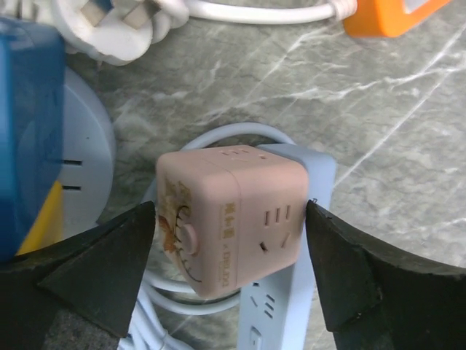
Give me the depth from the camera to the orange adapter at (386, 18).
About 14.4 centimetres
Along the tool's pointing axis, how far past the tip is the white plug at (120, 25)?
About 2.7 centimetres
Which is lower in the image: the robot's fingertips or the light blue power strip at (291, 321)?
The light blue power strip at (291, 321)
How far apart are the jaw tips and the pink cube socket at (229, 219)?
About 3.7 centimetres
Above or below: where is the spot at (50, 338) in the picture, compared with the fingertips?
Below
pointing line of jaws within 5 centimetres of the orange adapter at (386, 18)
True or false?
False
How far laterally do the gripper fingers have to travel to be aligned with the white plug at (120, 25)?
Left: 3.8 centimetres
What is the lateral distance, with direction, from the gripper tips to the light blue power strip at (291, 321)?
Right: 3.8 centimetres
